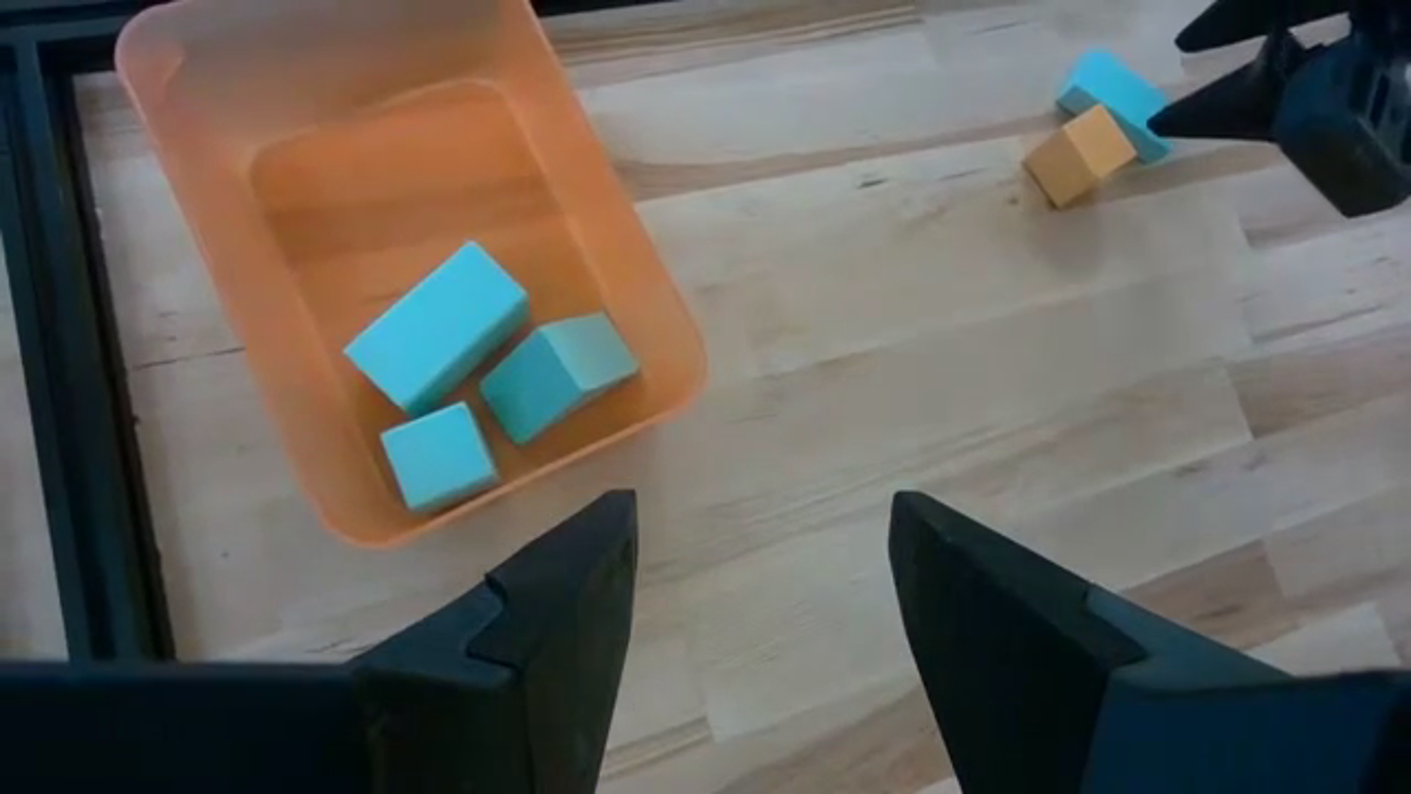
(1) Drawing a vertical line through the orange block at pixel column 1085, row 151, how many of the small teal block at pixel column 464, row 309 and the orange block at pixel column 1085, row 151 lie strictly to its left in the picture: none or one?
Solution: One.
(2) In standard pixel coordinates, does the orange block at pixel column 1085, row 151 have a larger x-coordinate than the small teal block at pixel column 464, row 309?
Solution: Yes.
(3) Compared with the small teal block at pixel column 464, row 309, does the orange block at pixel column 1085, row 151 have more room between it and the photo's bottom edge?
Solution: Yes.
